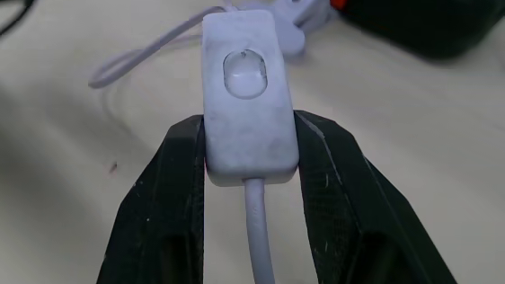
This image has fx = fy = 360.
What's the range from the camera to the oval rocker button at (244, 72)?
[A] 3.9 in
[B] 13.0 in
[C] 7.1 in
A
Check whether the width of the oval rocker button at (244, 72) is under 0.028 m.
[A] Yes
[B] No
A
